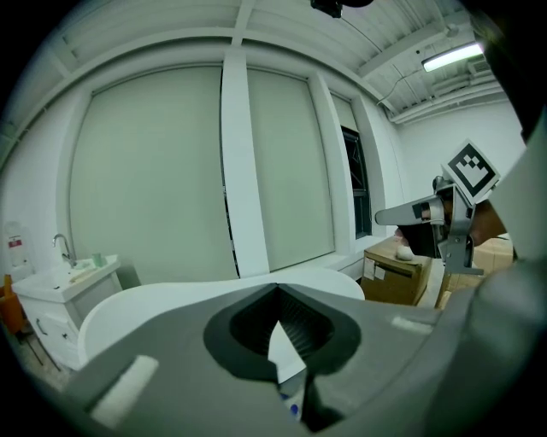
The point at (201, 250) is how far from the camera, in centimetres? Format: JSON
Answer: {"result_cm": 78.0}
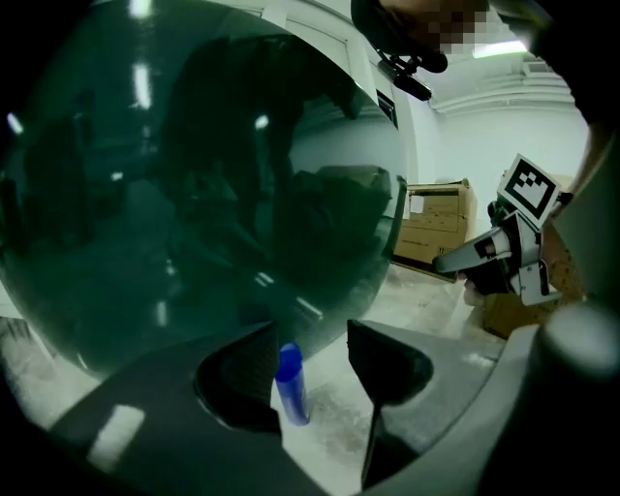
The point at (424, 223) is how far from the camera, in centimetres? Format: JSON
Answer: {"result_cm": 70.4}
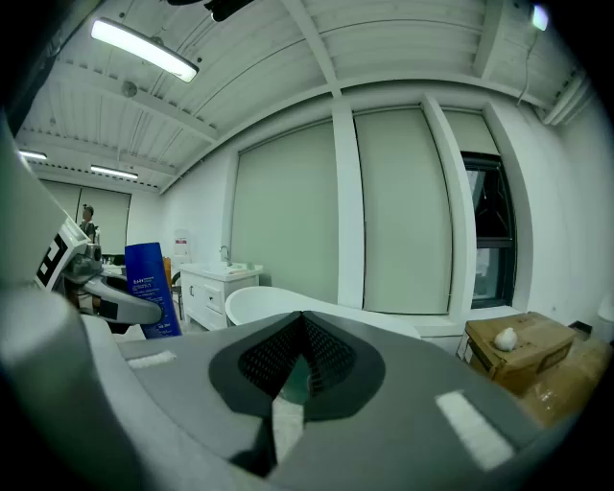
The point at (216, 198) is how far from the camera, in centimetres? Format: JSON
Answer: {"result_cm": 178.4}
